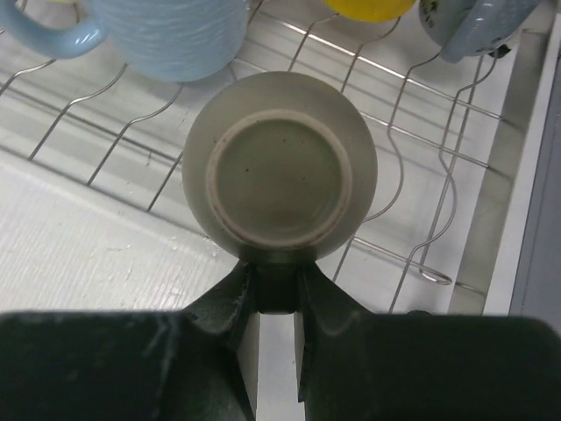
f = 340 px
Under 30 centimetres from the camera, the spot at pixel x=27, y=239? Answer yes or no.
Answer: Yes
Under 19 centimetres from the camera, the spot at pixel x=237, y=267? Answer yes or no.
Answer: Yes
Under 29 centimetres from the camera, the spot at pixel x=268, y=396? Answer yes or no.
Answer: Yes
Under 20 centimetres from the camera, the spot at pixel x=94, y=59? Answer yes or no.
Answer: No
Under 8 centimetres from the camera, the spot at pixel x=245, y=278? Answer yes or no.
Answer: No
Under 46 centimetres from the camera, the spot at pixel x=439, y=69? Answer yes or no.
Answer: Yes
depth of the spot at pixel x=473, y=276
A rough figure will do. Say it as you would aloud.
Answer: Twenty-five centimetres
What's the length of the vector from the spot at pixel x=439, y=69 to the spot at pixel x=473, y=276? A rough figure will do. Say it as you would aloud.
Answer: Eighteen centimetres
